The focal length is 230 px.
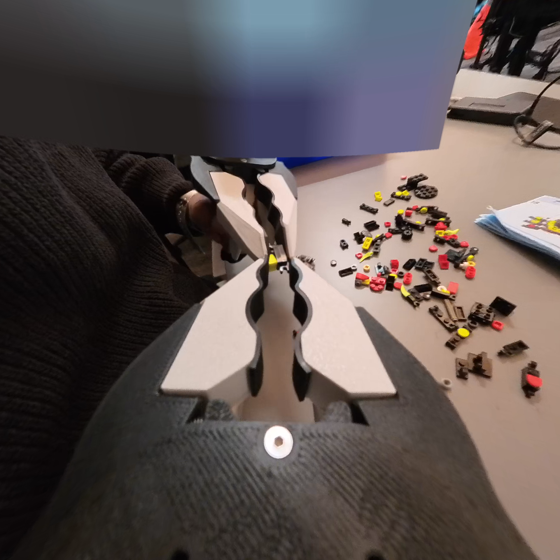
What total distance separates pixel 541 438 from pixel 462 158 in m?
0.417

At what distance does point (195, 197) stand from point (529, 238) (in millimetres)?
368

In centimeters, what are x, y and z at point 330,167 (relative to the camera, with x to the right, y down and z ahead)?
(10.1, -22.7, 47.4)

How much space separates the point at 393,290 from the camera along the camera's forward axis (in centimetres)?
26.4

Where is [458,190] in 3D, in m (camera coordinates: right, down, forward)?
(0.266, -0.134, 0.351)

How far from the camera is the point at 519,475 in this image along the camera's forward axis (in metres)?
0.155

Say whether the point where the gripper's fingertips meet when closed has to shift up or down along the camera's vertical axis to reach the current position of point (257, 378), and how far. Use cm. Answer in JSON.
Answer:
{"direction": "down", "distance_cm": 4.6}

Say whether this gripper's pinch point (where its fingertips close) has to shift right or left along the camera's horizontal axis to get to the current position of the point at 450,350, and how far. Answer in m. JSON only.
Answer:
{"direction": "right", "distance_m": 0.154}

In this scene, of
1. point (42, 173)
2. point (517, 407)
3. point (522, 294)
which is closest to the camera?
point (42, 173)

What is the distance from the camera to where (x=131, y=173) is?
296 millimetres

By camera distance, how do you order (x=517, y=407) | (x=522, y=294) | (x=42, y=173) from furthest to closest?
(x=522, y=294) > (x=517, y=407) > (x=42, y=173)

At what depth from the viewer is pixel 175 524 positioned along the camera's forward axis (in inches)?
1.56

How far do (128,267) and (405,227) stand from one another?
331mm

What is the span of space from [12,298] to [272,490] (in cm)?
15.1

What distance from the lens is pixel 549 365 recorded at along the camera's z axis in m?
0.190

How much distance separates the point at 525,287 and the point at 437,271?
0.076 metres

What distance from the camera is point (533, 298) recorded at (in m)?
0.227

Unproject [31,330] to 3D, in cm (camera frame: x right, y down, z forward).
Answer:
(-12.9, 2.6, 12.2)

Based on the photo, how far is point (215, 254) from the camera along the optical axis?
14.66 inches

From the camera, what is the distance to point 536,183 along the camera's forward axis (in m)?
0.327

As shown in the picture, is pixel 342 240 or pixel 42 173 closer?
pixel 42 173

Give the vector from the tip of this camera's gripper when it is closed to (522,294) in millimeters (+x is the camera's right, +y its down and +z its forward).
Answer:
(239, 28, 79)

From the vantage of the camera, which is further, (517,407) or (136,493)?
(517,407)

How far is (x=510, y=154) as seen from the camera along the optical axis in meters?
0.381

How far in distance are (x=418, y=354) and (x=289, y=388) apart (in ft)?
0.403

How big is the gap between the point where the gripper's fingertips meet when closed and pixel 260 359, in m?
0.087

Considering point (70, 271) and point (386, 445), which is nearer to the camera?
point (386, 445)
